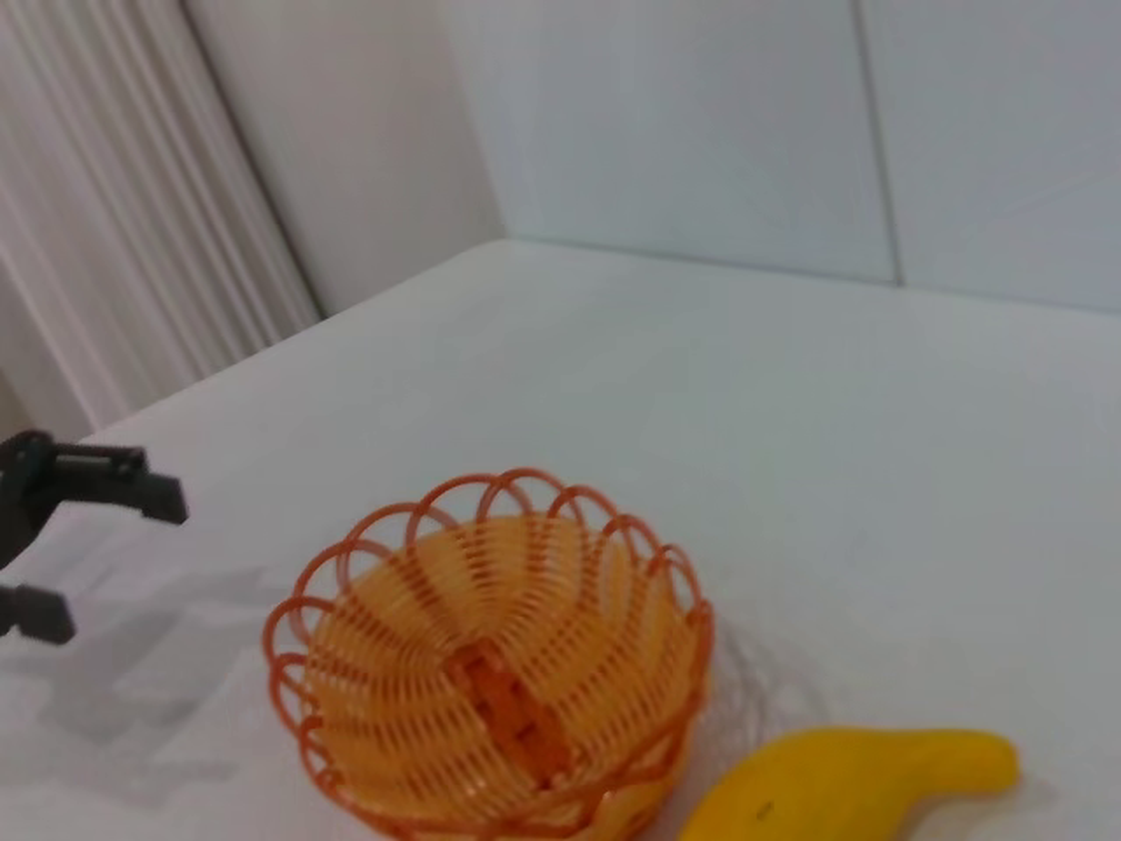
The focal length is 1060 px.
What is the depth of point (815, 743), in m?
0.265
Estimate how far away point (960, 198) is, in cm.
49.4
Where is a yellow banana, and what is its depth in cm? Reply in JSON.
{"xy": [834, 784], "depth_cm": 25.5}
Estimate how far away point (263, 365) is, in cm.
76.7
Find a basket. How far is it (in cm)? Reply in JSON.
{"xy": [493, 678], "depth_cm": 35.1}
